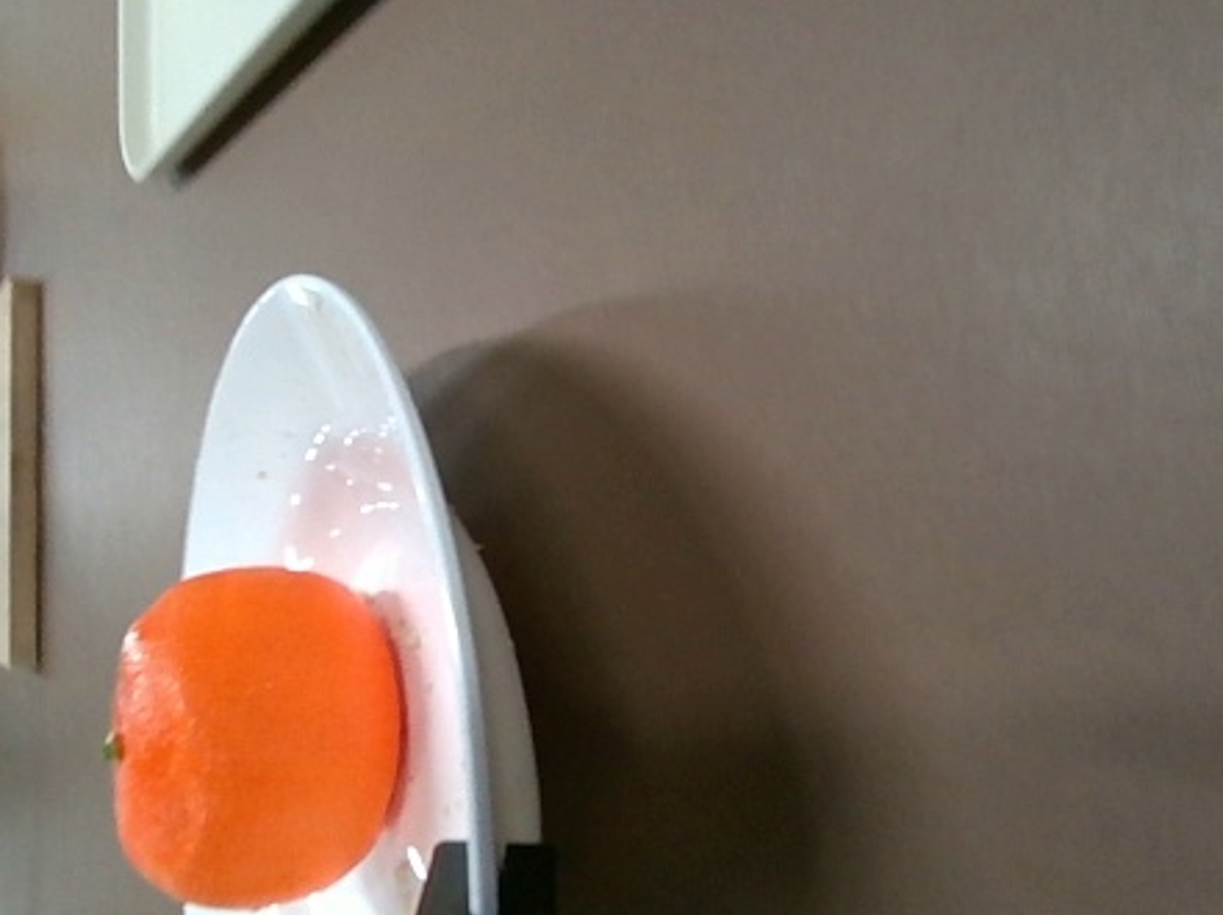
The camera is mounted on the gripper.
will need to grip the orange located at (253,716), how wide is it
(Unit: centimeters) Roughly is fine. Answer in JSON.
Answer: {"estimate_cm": 6}
